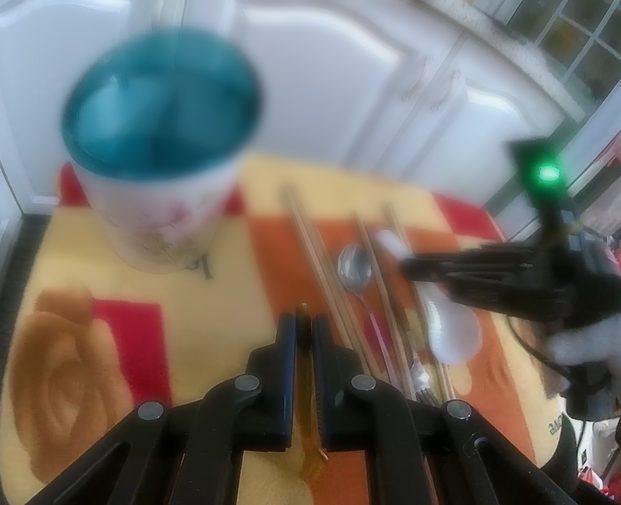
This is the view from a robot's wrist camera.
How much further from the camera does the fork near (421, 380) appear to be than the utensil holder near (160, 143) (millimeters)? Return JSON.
{"value_mm": 81}
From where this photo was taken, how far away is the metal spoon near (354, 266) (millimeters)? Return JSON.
{"value_mm": 277}
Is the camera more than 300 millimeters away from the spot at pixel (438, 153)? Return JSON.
{"value": true}
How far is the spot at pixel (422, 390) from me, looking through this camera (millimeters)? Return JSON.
{"value_mm": 236}
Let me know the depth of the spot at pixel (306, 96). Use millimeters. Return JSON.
{"value_mm": 497}
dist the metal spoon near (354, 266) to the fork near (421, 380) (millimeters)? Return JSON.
{"value_mm": 119}
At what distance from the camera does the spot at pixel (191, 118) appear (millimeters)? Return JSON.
{"value_mm": 187}
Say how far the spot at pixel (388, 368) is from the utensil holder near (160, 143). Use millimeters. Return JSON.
{"value_mm": 236}
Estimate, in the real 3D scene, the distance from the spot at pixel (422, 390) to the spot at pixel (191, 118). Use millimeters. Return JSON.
{"value_mm": 279}
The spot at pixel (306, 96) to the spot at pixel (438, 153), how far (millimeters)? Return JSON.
{"value_mm": 348}
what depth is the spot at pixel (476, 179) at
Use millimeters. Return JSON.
{"value_mm": 757}
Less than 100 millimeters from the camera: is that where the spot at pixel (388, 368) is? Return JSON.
{"value": false}
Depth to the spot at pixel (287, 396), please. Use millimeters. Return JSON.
{"value_mm": 77}
